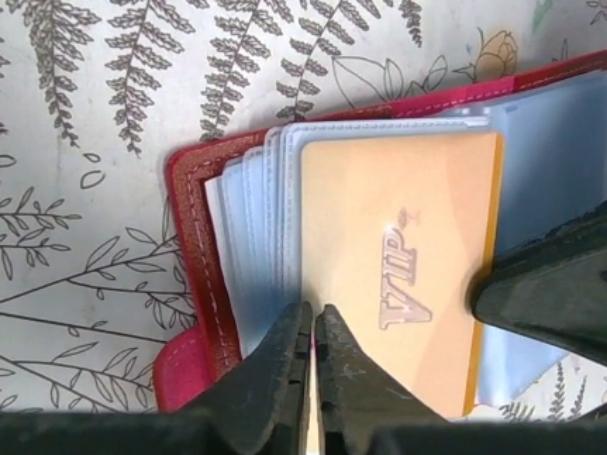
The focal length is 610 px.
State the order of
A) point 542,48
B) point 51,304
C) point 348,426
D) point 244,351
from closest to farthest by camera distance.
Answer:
point 348,426
point 51,304
point 244,351
point 542,48

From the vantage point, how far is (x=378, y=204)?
0.494ft

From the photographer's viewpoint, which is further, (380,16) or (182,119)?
(380,16)

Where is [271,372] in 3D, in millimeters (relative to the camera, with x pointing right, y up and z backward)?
(-5, -23, -96)

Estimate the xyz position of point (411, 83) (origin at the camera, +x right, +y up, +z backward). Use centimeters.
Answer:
(2.9, 3.8, -16.2)

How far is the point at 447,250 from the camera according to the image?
16.6 cm

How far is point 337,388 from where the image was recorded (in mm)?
90

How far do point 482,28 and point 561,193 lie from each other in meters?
0.06

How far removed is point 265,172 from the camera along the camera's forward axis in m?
0.14

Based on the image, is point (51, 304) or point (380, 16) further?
point (380, 16)

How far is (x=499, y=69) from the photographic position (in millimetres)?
180

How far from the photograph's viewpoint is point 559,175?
19.2 cm

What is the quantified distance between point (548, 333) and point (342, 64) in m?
0.09

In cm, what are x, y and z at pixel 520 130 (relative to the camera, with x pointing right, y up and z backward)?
(6.3, 2.8, -17.3)

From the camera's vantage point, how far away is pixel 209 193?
0.434ft

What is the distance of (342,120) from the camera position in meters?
0.15

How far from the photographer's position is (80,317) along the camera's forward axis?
12.7 cm

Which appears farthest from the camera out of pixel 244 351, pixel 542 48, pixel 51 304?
pixel 542 48

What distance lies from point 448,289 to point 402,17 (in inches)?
2.93

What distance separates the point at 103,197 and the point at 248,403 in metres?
0.06

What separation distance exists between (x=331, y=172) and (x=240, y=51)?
3.4cm
